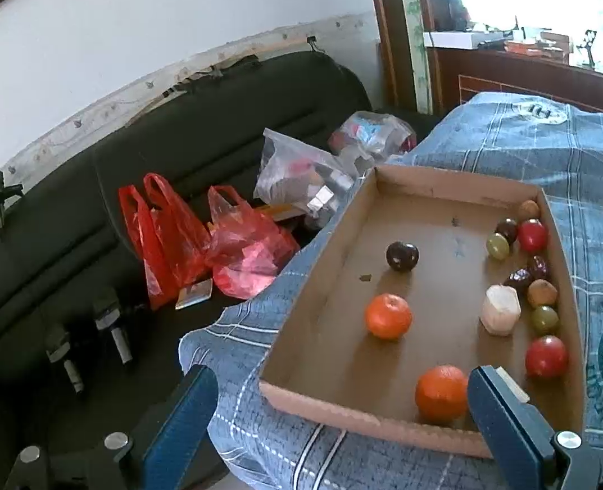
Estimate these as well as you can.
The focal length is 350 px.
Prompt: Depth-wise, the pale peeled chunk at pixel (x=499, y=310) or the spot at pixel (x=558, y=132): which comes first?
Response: the pale peeled chunk at pixel (x=499, y=310)

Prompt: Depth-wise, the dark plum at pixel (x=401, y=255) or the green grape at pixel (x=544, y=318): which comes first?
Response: the green grape

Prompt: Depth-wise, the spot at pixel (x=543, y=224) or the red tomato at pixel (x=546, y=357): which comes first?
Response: the red tomato at pixel (x=546, y=357)

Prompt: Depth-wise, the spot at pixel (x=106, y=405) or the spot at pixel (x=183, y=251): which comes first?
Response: the spot at pixel (x=106, y=405)

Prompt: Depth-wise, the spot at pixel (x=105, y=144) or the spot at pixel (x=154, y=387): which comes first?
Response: the spot at pixel (x=154, y=387)

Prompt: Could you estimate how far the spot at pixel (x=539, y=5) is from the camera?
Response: around 0.773 metres

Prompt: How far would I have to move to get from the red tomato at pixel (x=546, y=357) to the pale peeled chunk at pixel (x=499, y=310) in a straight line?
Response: around 0.050 metres

